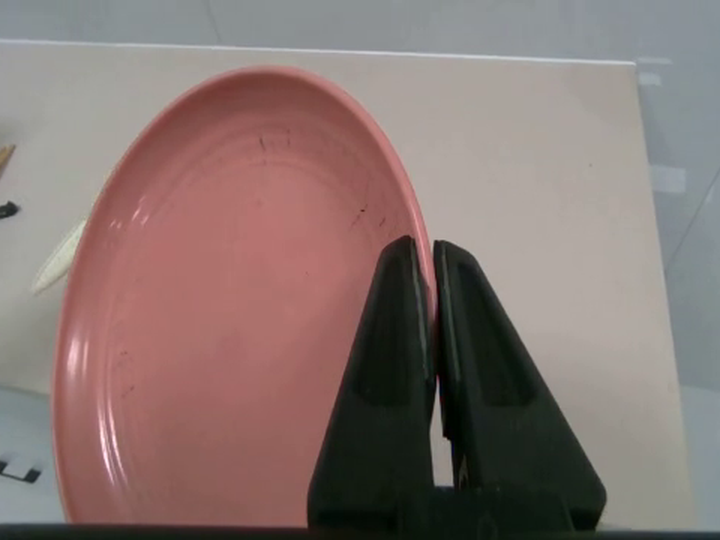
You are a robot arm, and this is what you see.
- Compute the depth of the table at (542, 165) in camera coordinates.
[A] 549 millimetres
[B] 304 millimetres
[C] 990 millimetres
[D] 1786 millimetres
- A
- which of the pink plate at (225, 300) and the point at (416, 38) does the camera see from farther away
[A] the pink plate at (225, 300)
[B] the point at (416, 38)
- B
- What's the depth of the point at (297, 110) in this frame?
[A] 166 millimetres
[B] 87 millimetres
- A
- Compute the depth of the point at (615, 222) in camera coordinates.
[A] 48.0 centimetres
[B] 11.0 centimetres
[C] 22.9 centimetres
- A
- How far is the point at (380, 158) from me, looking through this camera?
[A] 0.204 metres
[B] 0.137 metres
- B
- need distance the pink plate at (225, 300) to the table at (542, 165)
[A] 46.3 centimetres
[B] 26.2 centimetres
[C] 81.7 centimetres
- A
